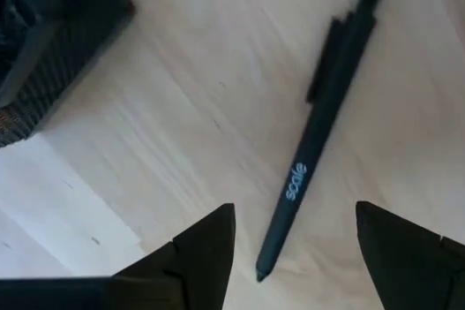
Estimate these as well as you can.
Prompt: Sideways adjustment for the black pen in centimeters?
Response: Should be 1.8cm to the right.

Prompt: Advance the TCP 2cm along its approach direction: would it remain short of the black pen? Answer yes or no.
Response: No.

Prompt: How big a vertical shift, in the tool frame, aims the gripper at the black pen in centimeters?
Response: Around 6.4cm up, I think.

